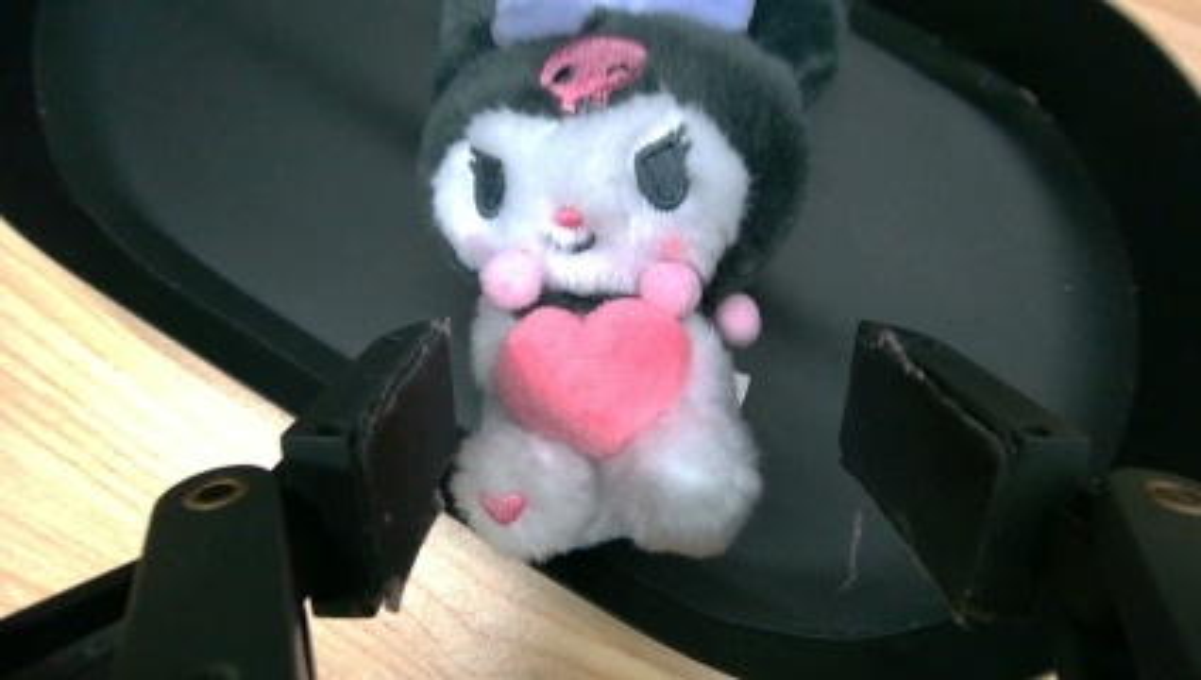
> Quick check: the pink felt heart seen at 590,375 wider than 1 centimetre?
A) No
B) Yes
B
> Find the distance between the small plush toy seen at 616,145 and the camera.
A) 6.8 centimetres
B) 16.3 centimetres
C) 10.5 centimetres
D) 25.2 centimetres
C
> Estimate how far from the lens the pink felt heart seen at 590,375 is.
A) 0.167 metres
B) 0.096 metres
B
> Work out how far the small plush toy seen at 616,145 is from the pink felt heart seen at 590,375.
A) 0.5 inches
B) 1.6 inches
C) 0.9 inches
B
